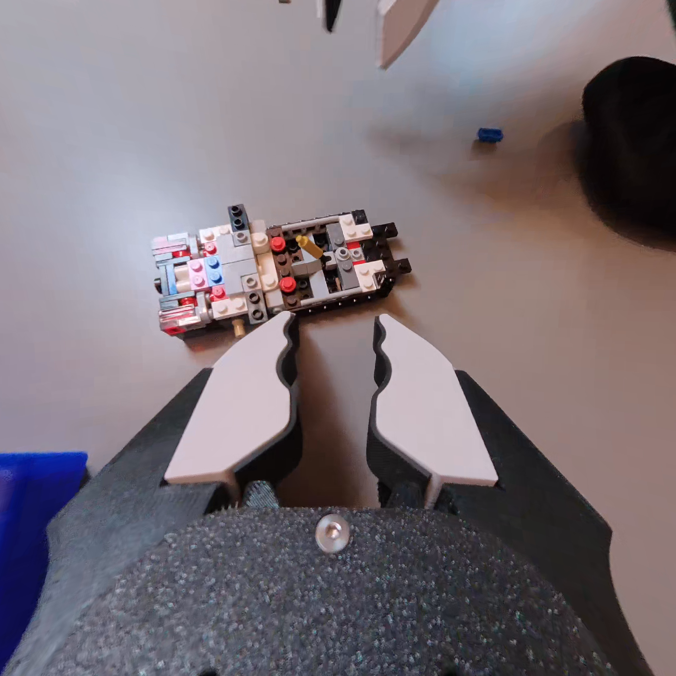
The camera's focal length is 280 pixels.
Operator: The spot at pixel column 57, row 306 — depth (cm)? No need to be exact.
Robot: 14 cm
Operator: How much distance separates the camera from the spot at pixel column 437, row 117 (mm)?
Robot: 205 mm
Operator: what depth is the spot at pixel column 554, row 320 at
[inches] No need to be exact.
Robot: 7 in
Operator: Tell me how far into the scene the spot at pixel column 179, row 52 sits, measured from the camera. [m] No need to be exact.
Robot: 0.20 m
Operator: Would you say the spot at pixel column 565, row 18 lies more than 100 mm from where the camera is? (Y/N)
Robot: Y
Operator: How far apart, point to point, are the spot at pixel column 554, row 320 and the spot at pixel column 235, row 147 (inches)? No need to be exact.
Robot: 9 in
